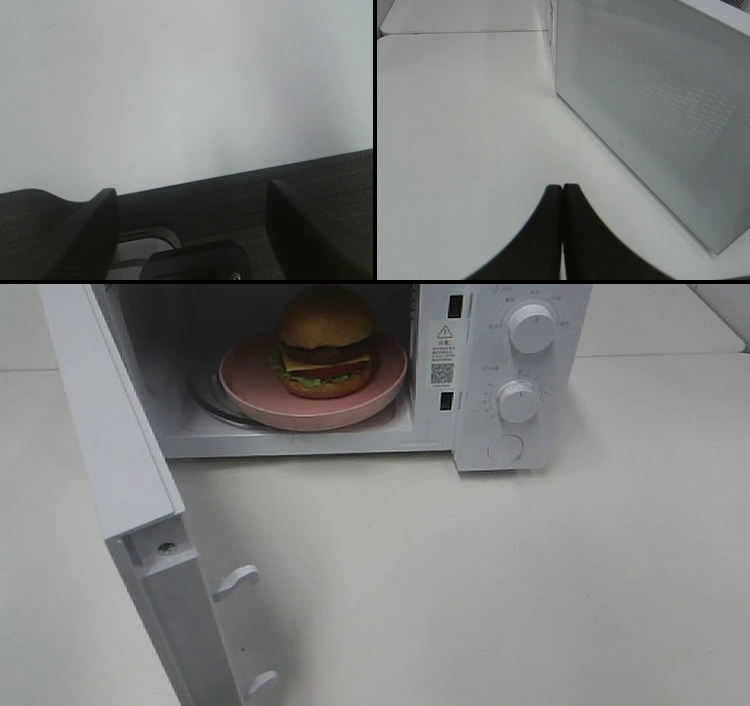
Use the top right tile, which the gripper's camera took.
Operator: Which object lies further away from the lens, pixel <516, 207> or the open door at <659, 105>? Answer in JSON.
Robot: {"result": "pixel <516, 207>"}
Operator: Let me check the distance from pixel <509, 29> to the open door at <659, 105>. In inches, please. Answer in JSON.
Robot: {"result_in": 18.6}
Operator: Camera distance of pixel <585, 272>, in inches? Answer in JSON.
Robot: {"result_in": 2.5}
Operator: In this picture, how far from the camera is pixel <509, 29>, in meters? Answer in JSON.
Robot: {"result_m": 0.683}
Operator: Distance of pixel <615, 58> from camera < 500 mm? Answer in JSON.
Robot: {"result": true}
